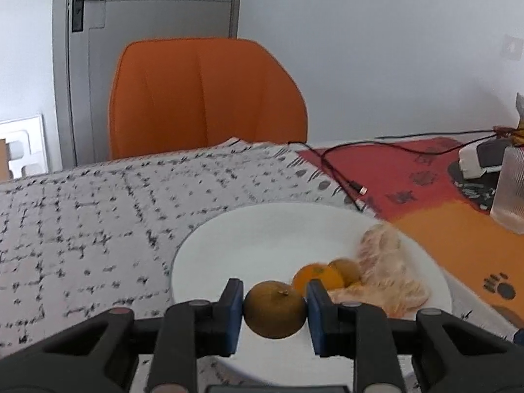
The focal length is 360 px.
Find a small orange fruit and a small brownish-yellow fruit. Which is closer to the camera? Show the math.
Small orange fruit: at (322, 268), depth ≈ 26.3 cm
Small brownish-yellow fruit: at (273, 310), depth ≈ 12.8 cm
Compare the depths: 12.8 < 26.3
Answer: small brownish-yellow fruit
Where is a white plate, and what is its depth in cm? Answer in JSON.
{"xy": [265, 242], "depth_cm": 32.0}
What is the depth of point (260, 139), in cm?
85.6
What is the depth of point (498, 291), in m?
0.32
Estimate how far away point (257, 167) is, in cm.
49.6
